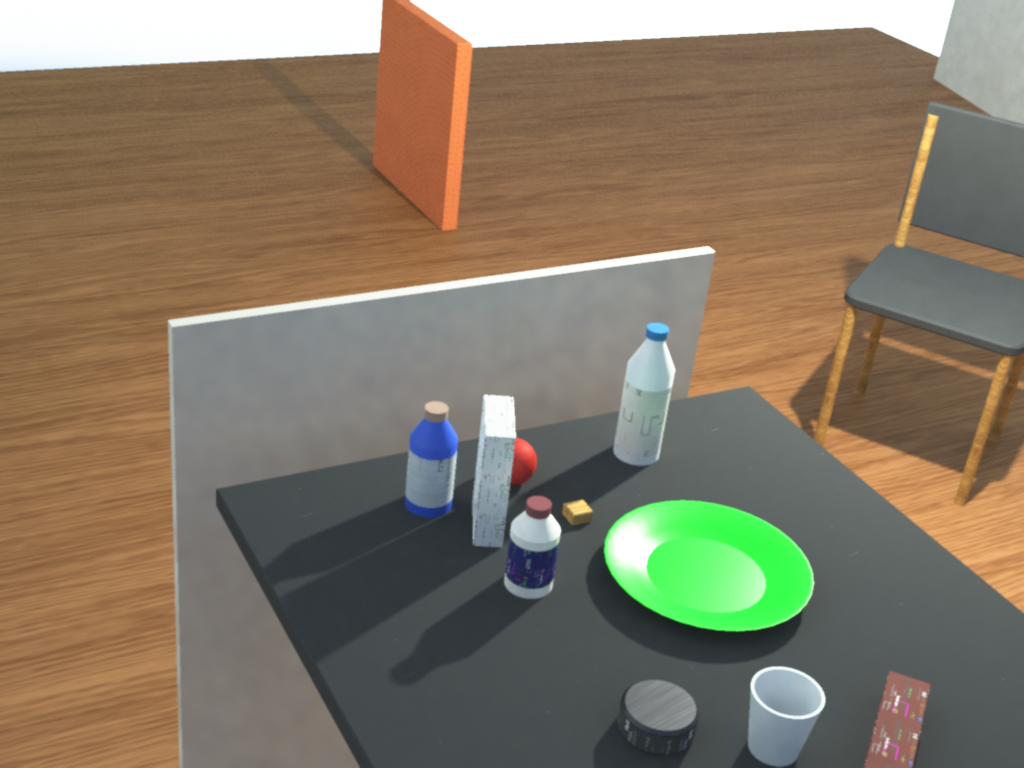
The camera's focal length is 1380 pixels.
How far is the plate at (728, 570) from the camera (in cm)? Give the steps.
True span ≈ 26.0 cm
Endpoints: (606, 540), (811, 591)
Apparent span = √((811 − 606)² + (591 − 540)²) = 211 px
Depth = focal length × true span / apparent span = 1380 × 26.0 / 211 = 170.0 cm
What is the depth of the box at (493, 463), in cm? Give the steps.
True span ≈ 19.0 cm
Endpoints: (485, 545), (501, 396)
Apparent span = √((501 − 485)² + (545 − 396)²) = 150 px
Depth = focal length × true span / apparent span = 1380 × 19.0 / 150 = 174.8 cm
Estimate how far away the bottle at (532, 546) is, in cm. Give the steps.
True span ≈ 12.8 cm
Endpoints: (526, 597), (540, 496)
Apparent span = √((540 − 526)² + (597 − 496)²) = 102 px
Depth = focal length × true span / apparent span = 1380 × 12.8 / 102 = 173.2 cm
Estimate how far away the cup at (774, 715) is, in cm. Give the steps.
True span ≈ 6.9 cm
Endpoints: (749, 714), (816, 718)
Apparent span = √((816 − 749)² + (718 − 714)²) = 67 px
Depth = focal length × true span / apparent span = 1380 × 6.9 / 67 = 142.1 cm
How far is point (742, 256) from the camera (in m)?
4.650
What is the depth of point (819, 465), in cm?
200.1
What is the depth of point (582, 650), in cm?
160.0
